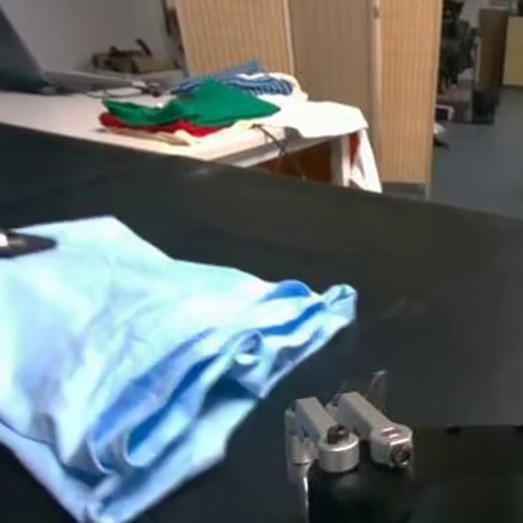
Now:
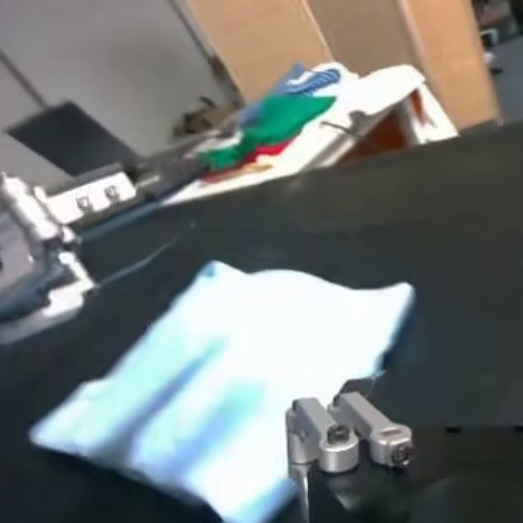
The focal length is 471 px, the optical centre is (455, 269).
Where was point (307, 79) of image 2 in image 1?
[258, 78]
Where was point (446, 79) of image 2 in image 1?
[391, 132]
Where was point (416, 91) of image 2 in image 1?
[357, 134]
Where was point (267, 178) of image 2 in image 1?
[177, 153]
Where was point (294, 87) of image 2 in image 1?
[242, 81]
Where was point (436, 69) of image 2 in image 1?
[385, 120]
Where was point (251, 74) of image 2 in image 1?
[204, 46]
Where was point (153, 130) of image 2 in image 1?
[69, 50]
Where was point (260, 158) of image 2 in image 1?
[178, 132]
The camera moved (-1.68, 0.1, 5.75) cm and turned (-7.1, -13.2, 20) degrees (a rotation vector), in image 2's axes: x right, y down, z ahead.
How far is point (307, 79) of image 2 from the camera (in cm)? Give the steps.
In image 1: (258, 78)
Lens distortion: small
With the camera's turn undone = (258, 78) rotated by (7.1, 13.2, -20) degrees = (308, 86)
Disparity in y = 86 - 79 = 7 px, too small to triangulate
Depth by eye ~ 120.8 cm
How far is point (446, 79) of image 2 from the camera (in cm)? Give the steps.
In image 1: (391, 132)
Lens distortion: small
With the camera's turn undone = (391, 132) rotated by (7.1, 13.2, -20) degrees = (443, 82)
Disparity in x = 443 - 446 = -3 px, too small to triangulate
Depth by eye ~ 255.1 cm
